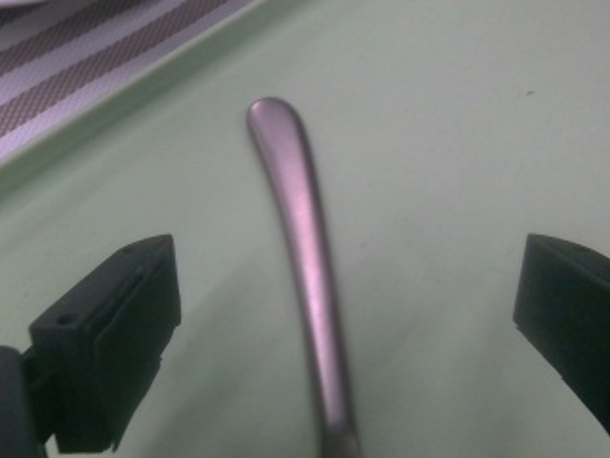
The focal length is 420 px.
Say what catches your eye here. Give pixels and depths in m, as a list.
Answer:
- metal utensil handle (305, 249): 0.132 m

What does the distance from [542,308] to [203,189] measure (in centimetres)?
10.2

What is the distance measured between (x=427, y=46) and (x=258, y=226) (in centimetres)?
10.1

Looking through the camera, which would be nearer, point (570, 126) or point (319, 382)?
point (319, 382)

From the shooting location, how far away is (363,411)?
0.117 meters

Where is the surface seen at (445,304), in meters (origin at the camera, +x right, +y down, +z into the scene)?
(0.044, 0.024, 0.130)

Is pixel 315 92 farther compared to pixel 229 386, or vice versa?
pixel 315 92

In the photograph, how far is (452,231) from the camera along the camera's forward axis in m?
0.138

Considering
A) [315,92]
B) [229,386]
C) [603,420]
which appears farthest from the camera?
[315,92]

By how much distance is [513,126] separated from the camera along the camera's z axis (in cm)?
15.4

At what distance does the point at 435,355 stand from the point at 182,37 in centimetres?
14.7

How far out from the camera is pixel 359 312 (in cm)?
12.7

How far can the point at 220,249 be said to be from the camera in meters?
0.130

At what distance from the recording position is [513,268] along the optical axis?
135mm

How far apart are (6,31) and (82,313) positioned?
0.492 ft

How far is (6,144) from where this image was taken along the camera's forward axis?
0.140 metres

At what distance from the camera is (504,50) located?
167 mm

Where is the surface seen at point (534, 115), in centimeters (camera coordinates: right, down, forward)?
(8.8, -4.3, 15.7)
